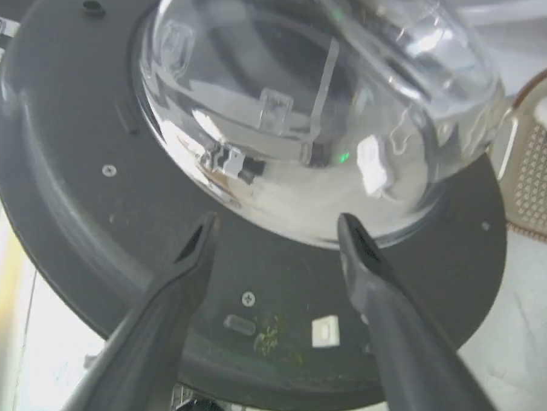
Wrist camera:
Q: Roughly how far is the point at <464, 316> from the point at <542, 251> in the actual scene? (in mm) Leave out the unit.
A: 398
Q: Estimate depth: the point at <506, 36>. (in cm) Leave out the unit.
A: 40.2
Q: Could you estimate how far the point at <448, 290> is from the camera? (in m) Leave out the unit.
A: 0.220
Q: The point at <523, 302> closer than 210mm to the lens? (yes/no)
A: no
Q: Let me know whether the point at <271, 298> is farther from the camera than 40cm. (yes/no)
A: no
